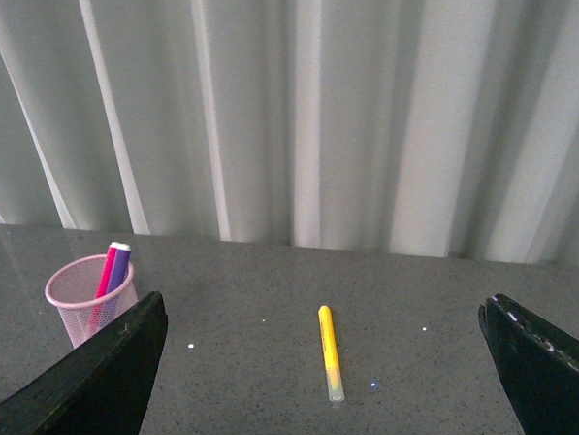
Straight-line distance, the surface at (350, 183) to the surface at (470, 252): 0.251 m.
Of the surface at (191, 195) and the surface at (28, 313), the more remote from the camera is the surface at (191, 195).
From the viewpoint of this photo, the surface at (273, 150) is 0.614 m away.
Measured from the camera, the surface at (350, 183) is 0.602 m away.
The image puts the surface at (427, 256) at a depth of 0.630 m.
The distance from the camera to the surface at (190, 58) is 0.562 m.
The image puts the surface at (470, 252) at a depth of 0.660 m.
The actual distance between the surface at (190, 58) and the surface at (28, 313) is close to 0.421 m.
